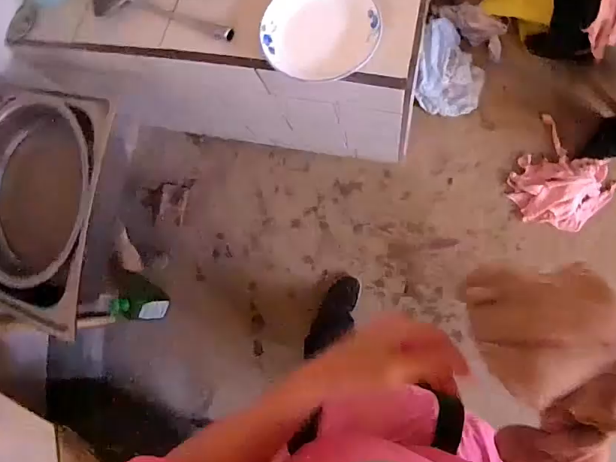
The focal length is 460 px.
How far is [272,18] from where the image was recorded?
0.69 meters

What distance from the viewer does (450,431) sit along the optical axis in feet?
1.45

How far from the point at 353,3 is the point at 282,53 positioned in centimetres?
14.1

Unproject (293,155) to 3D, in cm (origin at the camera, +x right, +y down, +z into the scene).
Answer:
(-4.3, -21.8, 134.4)

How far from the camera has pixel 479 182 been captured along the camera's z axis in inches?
48.85

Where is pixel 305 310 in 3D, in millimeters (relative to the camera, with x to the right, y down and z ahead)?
(-12, 226, 1313)

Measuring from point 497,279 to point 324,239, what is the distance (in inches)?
38.72

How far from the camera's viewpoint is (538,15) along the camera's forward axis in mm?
1247

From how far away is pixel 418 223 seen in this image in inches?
49.97

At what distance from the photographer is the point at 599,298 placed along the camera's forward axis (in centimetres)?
27.8

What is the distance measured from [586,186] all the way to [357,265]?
0.70 meters

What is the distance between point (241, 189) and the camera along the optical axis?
1.38 meters

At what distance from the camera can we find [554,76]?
1.24m

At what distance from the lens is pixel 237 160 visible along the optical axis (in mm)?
1358

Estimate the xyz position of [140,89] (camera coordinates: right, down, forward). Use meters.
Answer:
(-0.529, -0.398, 1.302)
